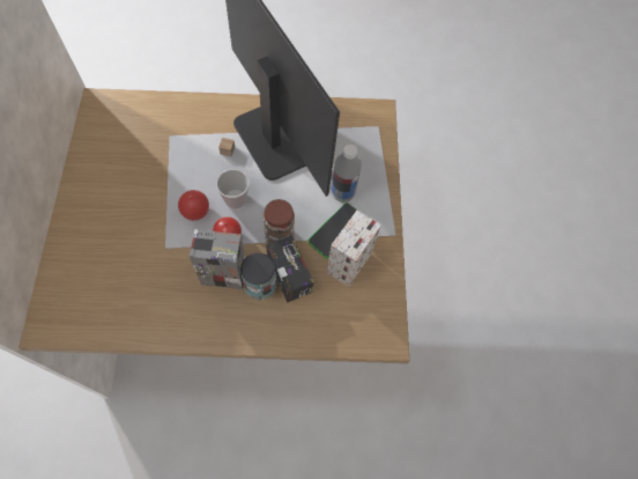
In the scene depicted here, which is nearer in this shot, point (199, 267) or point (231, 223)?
point (199, 267)

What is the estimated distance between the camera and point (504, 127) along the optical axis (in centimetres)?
231.1

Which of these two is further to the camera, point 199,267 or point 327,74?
point 327,74

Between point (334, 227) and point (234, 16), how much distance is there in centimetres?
55.3

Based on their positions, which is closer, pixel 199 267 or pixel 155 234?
pixel 199 267

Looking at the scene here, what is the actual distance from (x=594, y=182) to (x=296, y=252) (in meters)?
1.55

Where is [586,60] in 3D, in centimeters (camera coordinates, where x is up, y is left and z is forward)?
(80.8, -120.8, 248.7)

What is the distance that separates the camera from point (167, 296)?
123.4 cm

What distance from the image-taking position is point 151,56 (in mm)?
2382

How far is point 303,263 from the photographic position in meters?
1.21

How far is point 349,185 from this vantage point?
4.209ft

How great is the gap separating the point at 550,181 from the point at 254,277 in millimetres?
1539

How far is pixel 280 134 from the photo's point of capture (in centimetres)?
136.2

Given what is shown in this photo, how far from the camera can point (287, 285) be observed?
3.881 feet

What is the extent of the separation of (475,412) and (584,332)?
503mm

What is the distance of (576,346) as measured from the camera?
1.94 metres

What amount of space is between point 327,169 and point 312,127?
9.4cm

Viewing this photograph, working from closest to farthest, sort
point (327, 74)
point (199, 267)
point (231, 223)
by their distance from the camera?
1. point (199, 267)
2. point (231, 223)
3. point (327, 74)

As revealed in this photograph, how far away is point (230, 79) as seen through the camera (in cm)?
234.9

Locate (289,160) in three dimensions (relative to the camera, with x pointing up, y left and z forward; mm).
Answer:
(203, 76, 1387)

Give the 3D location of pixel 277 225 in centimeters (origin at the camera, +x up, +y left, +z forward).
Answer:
(3.1, 8.9, 117.7)

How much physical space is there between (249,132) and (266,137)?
5.4cm

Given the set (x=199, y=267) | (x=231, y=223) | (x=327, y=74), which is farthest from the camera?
(x=327, y=74)
